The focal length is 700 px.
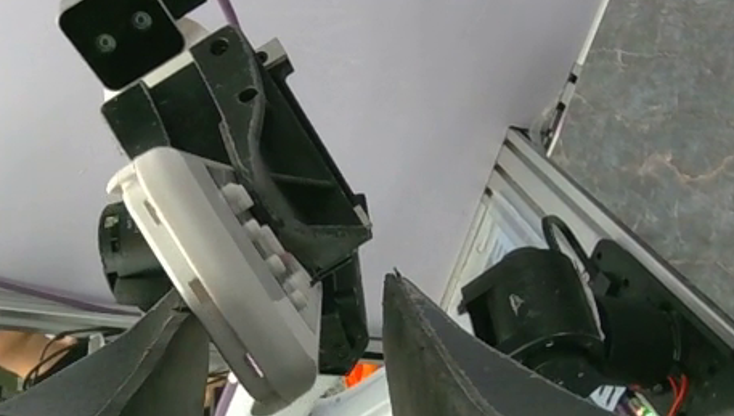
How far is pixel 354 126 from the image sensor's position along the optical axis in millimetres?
722

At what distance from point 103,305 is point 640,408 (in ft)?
1.791

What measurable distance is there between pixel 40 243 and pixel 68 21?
0.497 metres

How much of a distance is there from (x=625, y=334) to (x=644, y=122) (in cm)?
18.4

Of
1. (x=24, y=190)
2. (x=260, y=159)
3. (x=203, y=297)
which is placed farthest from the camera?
(x=24, y=190)

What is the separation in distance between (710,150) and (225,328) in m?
0.467

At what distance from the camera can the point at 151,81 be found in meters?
0.291

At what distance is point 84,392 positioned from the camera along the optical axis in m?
0.082

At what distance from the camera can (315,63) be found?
0.679 meters

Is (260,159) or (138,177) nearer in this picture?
(138,177)

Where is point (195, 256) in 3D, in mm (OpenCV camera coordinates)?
(-31, 8, 120)

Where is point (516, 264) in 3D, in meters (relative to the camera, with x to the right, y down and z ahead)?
(0.097, 0.037, 0.469)

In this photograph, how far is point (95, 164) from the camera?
67.4 cm

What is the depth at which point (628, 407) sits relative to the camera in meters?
0.535

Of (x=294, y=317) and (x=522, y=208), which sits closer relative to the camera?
(x=294, y=317)

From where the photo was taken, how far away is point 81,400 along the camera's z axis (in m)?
0.079

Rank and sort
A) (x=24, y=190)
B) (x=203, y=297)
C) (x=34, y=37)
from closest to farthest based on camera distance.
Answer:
(x=203, y=297) < (x=34, y=37) < (x=24, y=190)

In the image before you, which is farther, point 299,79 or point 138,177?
point 299,79

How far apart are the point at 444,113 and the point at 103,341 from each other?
44.3cm

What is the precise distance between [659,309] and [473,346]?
1.491ft

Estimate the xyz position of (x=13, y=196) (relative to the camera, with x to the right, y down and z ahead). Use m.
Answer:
(-0.358, -0.012, 0.670)

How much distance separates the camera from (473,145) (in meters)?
0.765

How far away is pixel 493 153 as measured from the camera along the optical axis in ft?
2.546
